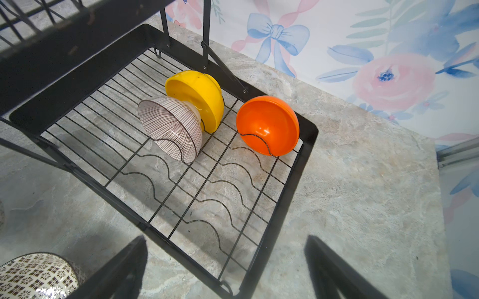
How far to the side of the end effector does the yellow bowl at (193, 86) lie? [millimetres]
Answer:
left: 45 millimeters
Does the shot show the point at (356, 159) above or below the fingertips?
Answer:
above
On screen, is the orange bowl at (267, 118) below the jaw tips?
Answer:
no
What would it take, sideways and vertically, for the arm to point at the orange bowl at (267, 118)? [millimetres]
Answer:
right: 74 millimeters and up: 1 millimeter
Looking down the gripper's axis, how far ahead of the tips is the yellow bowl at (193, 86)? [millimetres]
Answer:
approx. 197 millimeters
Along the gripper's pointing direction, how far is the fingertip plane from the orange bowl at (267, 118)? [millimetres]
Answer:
approx. 223 millimeters
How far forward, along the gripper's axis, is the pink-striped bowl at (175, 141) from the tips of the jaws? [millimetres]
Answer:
approx. 222 millimeters
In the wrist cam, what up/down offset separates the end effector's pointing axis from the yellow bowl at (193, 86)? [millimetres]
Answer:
up: 55 millimeters
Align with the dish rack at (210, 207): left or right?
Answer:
left
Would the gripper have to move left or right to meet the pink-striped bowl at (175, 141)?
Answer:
left
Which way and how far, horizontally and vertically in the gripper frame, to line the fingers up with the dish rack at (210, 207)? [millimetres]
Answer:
left: 26 millimeters and down: 128 millimeters
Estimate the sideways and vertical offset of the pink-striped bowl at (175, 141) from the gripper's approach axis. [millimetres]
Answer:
left: 91 millimeters and down: 39 millimeters
